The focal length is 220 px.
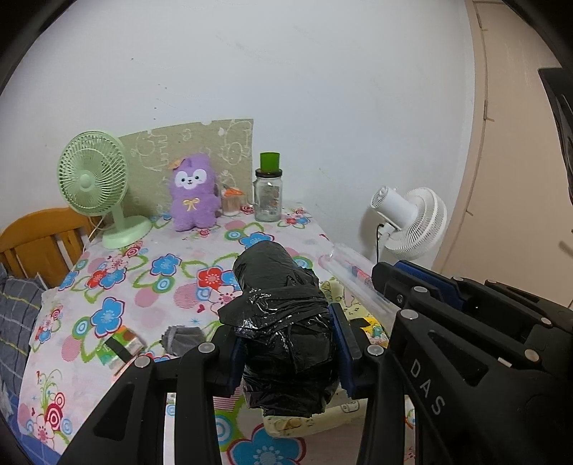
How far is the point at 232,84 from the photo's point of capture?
483mm

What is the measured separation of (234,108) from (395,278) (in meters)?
0.63

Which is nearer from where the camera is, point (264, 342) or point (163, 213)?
point (264, 342)

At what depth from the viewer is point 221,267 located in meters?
0.43

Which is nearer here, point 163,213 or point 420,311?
point 420,311

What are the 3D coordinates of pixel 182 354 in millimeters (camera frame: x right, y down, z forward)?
(-134, 131, 231)

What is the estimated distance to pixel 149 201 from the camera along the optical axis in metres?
0.60

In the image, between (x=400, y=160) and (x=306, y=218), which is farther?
(x=400, y=160)

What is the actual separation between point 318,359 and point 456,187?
1.25 meters

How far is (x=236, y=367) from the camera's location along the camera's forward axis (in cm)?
7.3

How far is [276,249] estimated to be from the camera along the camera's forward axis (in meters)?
0.13

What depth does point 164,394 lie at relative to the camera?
0.06 m

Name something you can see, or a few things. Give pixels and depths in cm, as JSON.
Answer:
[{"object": "tape roll", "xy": [119, 349], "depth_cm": 21.2}, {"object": "purple plush toy", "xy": [193, 191], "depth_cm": 52.4}, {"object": "flowered tablecloth", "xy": [150, 282], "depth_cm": 37.3}, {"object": "grey sock", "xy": [183, 337], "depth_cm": 24.7}]

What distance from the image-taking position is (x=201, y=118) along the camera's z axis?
1.701 ft

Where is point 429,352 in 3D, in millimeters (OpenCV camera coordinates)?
(39, 28, 47)

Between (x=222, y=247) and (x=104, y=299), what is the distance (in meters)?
0.29

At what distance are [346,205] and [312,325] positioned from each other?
77.0cm

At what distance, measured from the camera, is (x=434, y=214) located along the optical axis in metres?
0.58
